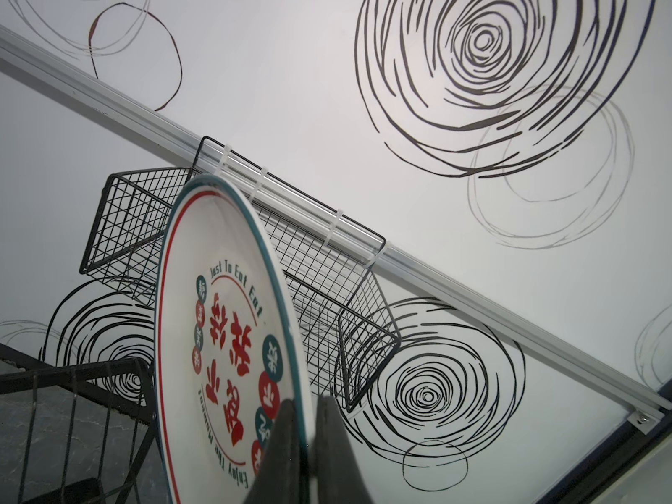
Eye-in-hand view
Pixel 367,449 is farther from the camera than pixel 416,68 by 17.1 cm.
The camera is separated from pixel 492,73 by 35.9 cm.
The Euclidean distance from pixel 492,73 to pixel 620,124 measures 17.1 cm.
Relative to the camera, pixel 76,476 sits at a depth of 33.0 cm.
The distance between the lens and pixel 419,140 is 37.7 cm.
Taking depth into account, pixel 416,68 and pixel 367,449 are 57.0 cm apart.
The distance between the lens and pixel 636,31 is 35.5 cm.
